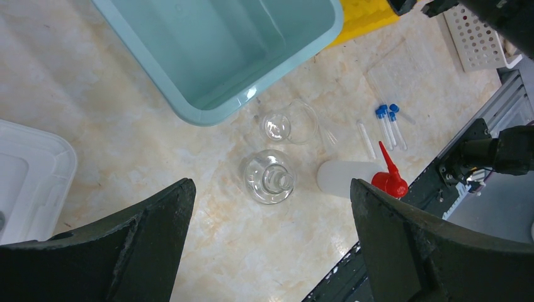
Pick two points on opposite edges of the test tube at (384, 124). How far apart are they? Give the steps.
Physical span ~ 8.7 cm
Edges: (379, 108), (392, 150)
Span in the image = sqrt((392 - 379)**2 + (150 - 108)**2) = 44 px
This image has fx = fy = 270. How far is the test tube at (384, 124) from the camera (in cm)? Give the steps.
Depth = focal length * physical span / span in the image = 270 * 8.7 / 44 = 53.4 cm
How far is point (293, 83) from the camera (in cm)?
43.9
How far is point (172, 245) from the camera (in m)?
0.12
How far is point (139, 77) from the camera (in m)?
0.35
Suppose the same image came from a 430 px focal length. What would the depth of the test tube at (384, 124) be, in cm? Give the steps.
Depth = focal length * physical span / span in the image = 430 * 8.7 / 44 = 85.0 cm
